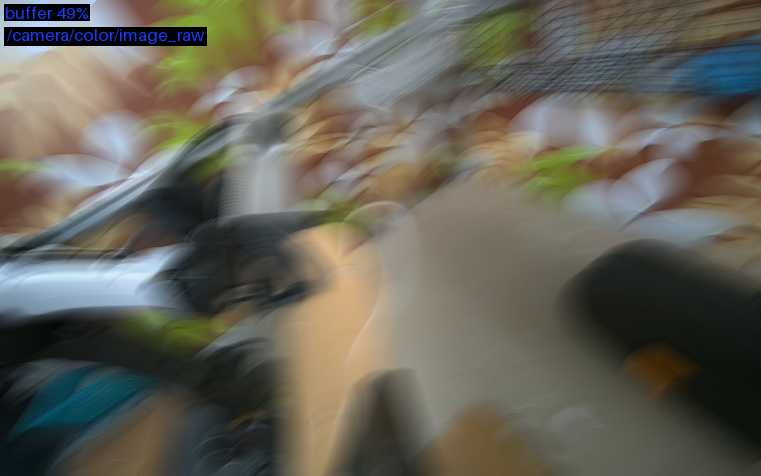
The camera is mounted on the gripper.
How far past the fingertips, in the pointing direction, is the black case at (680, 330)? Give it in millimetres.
Approx. 172 mm
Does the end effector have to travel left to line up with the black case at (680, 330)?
No
